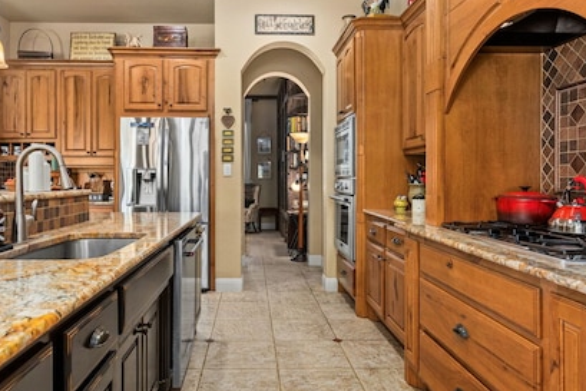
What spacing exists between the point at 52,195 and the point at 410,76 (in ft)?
8.77

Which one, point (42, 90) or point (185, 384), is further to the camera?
point (42, 90)

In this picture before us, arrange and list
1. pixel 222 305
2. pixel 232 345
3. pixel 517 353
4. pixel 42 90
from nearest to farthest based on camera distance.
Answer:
1. pixel 517 353
2. pixel 232 345
3. pixel 222 305
4. pixel 42 90

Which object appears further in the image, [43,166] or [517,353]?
[43,166]

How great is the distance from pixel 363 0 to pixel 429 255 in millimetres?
2544

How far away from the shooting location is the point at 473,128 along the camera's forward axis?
2281 mm

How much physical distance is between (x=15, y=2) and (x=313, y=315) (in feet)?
14.4

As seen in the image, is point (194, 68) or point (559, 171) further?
point (194, 68)

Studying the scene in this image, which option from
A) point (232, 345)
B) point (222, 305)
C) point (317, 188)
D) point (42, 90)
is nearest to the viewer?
point (232, 345)

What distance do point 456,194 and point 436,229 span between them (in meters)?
0.25

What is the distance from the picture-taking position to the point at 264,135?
418 inches

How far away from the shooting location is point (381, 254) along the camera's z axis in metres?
3.16

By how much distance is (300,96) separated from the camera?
318 inches

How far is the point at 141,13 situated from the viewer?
185 inches

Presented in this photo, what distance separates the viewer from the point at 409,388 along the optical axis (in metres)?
2.42

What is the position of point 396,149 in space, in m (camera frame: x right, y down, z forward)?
(0.83, -0.38, 3.59)

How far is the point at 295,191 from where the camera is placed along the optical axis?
813cm

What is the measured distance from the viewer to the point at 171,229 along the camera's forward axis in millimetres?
2175

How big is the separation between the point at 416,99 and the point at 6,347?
10.4ft

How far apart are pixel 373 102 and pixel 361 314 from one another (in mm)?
1729

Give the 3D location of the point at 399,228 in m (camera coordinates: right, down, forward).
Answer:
(0.63, 0.20, 2.67)

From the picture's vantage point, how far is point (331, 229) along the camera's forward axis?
4.50 metres

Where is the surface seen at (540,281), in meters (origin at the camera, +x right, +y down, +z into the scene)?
(0.74, 0.25, 1.36)
